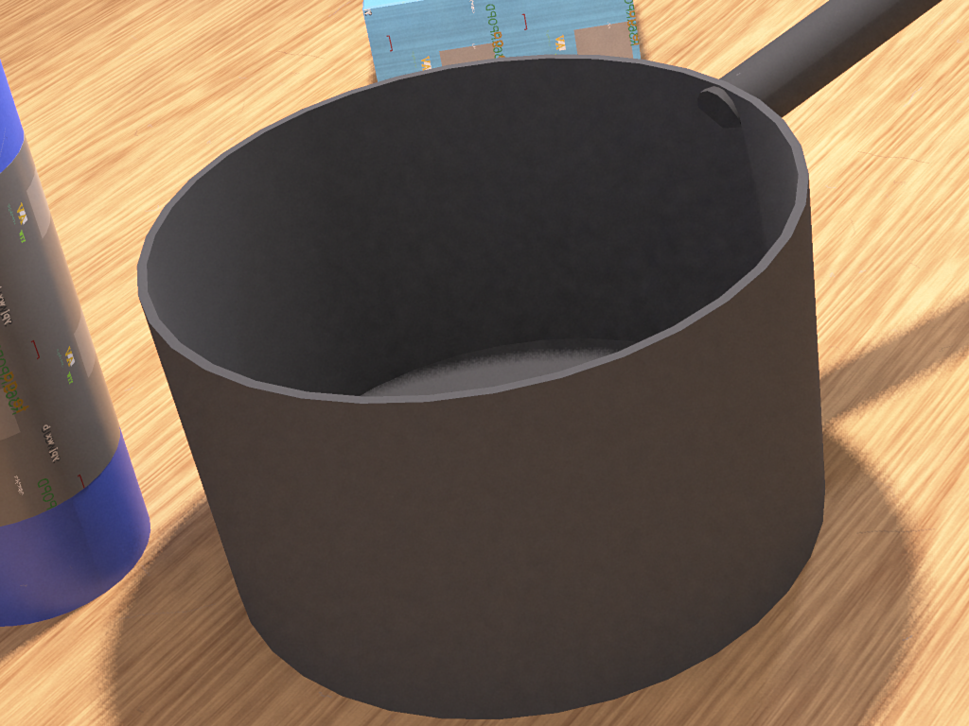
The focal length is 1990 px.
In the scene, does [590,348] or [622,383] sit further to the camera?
[590,348]

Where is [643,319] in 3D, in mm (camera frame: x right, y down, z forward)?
(57, -15, 708)

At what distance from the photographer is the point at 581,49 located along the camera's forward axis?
870mm

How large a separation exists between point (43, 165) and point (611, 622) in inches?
18.58

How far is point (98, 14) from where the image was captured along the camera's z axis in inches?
42.14

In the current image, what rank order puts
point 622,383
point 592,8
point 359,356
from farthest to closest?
point 592,8 → point 359,356 → point 622,383

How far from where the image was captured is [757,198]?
63.2 centimetres

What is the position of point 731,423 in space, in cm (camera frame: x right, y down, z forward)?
(6.8, 1.7, 54.4)

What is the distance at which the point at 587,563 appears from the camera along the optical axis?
541 mm

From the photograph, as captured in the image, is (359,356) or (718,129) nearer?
(718,129)

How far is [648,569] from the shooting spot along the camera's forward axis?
55.0 centimetres

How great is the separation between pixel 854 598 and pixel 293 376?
0.21m

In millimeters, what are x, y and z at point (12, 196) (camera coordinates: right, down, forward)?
(-138, -49, 584)

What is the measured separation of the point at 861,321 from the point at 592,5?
0.731 feet

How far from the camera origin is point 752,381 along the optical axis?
545mm

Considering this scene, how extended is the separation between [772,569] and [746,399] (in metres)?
0.07

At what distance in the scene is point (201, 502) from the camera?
2.244 ft

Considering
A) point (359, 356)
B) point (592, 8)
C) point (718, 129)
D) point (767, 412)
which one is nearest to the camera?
point (767, 412)

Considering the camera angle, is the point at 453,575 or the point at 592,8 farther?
the point at 592,8

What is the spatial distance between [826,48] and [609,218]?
100 mm

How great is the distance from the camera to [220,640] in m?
0.62

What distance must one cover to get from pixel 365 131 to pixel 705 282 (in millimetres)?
127

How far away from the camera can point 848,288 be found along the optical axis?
2.392ft
